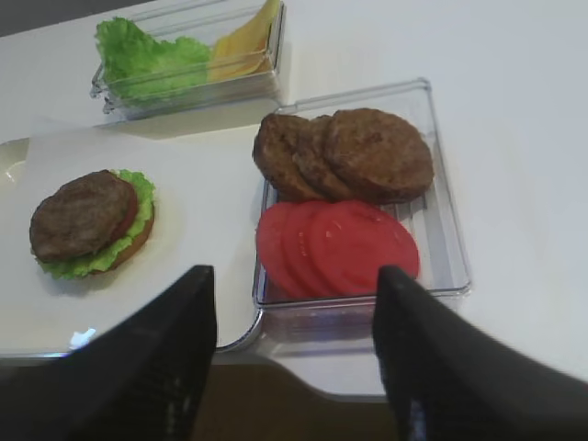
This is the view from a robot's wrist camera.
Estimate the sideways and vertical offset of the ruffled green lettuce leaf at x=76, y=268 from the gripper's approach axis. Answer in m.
Move 0.179 m left and 0.116 m down.

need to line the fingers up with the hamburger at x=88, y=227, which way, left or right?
I'd say left.

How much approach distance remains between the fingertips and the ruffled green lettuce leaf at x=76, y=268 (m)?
About 0.222 m.

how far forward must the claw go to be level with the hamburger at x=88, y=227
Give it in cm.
Roughly 23.5 cm.

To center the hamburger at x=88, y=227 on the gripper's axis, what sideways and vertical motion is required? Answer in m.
You'd move 0.169 m left and 0.084 m down.

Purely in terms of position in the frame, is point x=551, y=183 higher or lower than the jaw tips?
In the frame, point x=551, y=183 appears higher than the jaw tips.

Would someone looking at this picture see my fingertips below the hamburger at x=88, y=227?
Yes.

